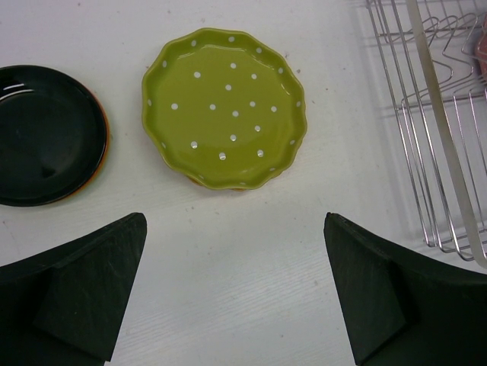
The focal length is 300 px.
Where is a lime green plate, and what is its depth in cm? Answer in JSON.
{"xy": [224, 107], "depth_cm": 34.6}
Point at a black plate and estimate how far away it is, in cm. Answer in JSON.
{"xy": [46, 133], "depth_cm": 31.3}
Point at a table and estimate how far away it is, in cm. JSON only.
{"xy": [236, 217], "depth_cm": 36.4}
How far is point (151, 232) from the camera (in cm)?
34.2
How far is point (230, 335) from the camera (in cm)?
35.0
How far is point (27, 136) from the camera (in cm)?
30.9
